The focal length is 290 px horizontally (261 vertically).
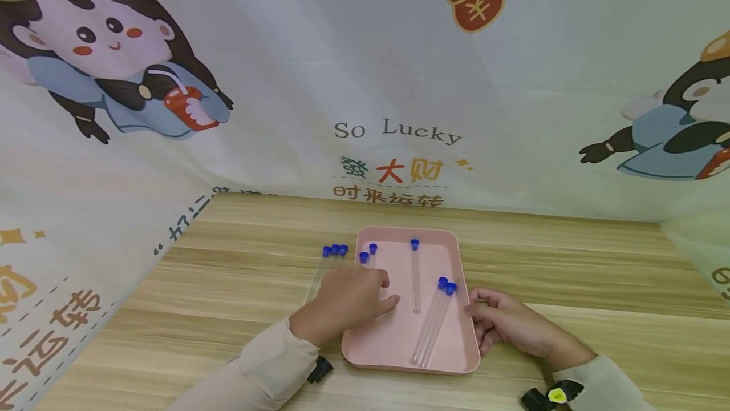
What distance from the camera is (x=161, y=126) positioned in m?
0.499

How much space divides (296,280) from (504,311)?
1.099 ft

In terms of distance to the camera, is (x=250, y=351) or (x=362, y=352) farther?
(x=362, y=352)

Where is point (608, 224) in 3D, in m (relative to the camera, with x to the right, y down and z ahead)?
(0.506, 0.047, 0.636)

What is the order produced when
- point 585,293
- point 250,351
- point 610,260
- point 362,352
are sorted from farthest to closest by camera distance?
point 610,260
point 585,293
point 362,352
point 250,351

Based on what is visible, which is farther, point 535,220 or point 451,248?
point 535,220

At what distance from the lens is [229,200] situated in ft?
2.264

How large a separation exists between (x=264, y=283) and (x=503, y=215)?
517 mm

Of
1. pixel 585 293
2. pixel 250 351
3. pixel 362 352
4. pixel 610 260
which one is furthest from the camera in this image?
pixel 610 260

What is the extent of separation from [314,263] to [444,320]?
249mm

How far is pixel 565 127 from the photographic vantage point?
42.2 centimetres

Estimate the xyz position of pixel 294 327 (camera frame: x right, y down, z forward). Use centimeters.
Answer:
(-9.0, 15.7, 33.6)

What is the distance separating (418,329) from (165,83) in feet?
1.875

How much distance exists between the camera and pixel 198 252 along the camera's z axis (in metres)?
0.569

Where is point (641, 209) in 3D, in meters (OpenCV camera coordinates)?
(0.518, 0.011, 0.571)

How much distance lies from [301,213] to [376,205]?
0.170 metres

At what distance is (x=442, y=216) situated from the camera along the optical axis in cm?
66.0

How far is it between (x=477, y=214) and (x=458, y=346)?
329mm

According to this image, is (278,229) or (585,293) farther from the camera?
(278,229)

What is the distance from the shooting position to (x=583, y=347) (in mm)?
359

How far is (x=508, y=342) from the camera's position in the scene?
0.433 meters

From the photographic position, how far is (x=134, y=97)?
16.93 inches

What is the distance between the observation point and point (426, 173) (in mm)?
584
